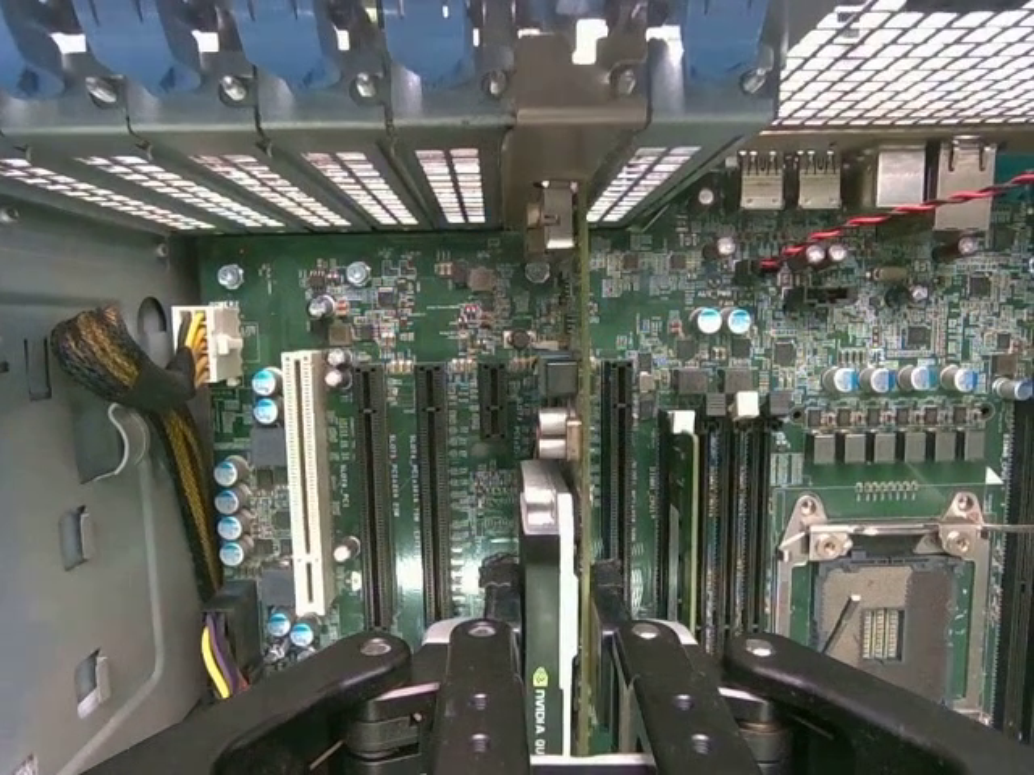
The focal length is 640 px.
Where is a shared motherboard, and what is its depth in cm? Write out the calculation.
Position in the image: (805, 423)
Opposite edges: (212, 399), (1019, 459)
Apparent span = sqrt((1019 - 212)^2 + (459 - 399)^2) = 809 px
Physical span: about 27.9 cm
Distance = focal length * physical span / apparent span = 640 * 27.9 / 809 = 22.1 cm
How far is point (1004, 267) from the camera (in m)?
0.214
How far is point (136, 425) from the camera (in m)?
0.170
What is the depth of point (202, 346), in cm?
18.5
